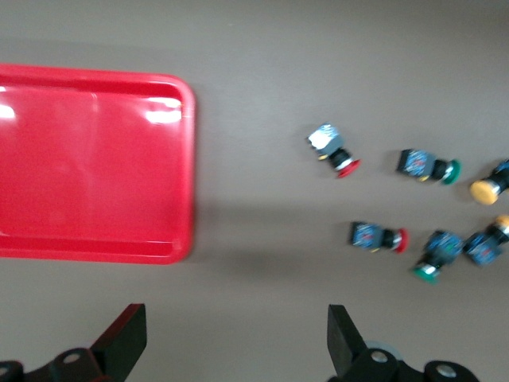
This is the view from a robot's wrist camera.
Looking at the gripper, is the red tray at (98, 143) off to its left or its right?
Left
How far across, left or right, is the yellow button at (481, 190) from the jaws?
34.0 centimetres right
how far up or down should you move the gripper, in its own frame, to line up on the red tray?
11.1 centimetres up
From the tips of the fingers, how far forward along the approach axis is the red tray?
28.9 centimetres
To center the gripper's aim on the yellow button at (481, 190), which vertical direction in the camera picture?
Up
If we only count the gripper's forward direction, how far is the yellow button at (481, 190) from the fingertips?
29.1 centimetres
